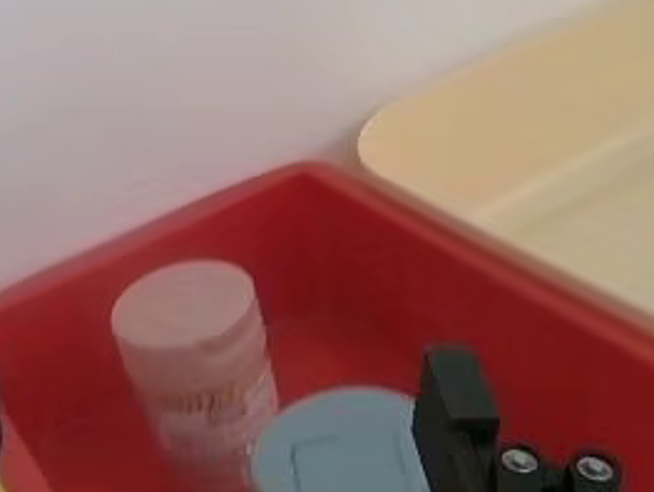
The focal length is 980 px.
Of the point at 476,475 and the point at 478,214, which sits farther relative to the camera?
the point at 478,214

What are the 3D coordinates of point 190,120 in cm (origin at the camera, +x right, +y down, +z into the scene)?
(-5.9, -5.4, 41.9)

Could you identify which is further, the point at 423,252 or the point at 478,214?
the point at 478,214

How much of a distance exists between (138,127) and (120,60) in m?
0.030

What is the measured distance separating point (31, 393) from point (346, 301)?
150 millimetres

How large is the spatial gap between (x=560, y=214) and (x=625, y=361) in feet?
0.760

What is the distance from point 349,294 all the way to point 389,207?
60 mm

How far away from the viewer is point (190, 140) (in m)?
0.423

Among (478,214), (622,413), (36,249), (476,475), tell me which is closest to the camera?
(476,475)

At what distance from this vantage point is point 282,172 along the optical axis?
0.458 metres

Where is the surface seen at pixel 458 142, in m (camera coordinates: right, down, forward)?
(0.064, -0.051, 0.507)

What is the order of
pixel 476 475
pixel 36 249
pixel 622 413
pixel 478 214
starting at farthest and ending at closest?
pixel 478 214 → pixel 36 249 → pixel 622 413 → pixel 476 475

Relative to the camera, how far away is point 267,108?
44.3cm

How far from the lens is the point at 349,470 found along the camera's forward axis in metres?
0.261

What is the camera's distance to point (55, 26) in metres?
0.368

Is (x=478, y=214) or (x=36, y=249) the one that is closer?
(x=36, y=249)

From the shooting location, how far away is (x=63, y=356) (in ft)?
1.351

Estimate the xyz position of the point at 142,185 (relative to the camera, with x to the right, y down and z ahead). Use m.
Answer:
(-0.080, -0.026, 0.420)

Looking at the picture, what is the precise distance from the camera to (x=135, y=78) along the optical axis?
39.6 centimetres

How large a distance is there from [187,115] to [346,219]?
0.273 feet

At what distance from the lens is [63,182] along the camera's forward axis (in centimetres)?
39.5

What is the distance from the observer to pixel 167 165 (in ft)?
1.386

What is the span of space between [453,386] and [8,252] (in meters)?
0.277
